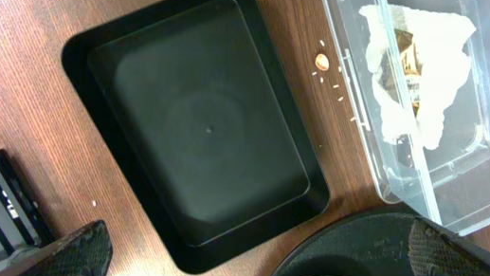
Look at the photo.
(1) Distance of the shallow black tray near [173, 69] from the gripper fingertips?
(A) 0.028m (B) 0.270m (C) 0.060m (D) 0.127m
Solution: B
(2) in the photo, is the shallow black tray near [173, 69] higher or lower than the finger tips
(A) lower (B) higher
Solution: B
